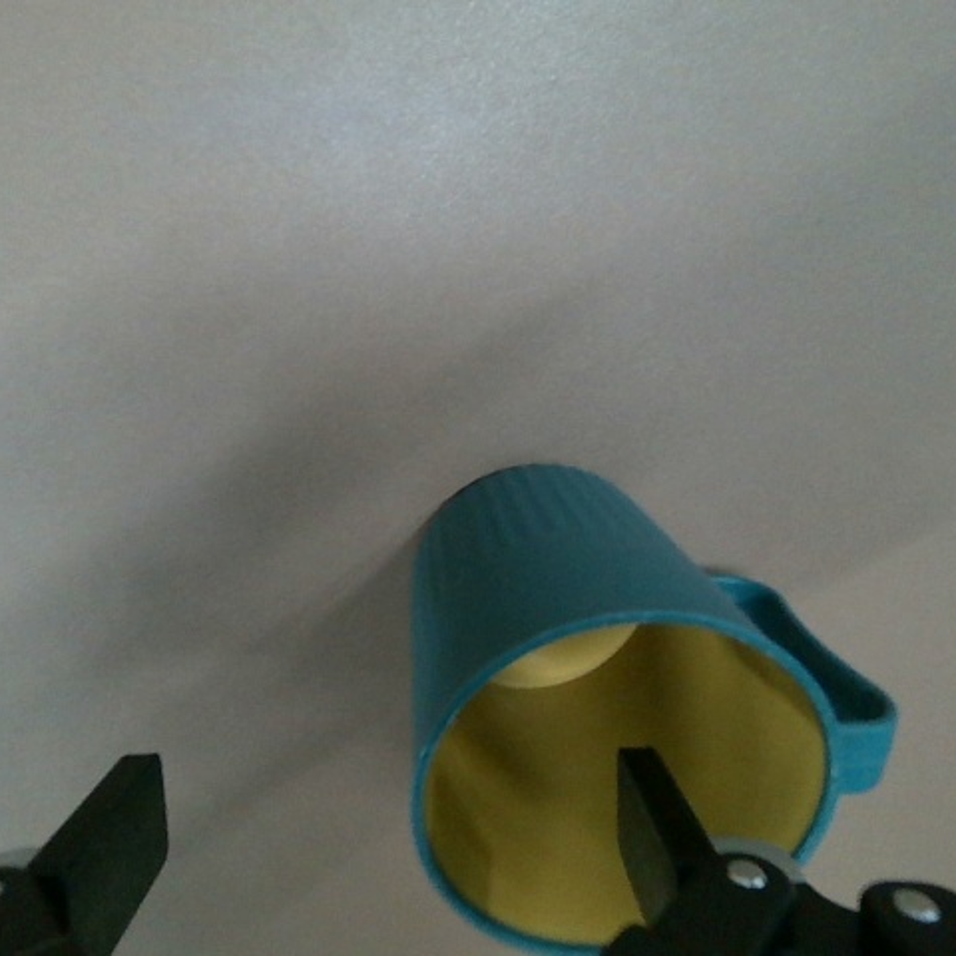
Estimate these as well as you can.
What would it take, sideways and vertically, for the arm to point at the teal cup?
Right: 83mm, then up: 4mm
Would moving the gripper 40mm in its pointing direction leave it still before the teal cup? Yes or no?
No
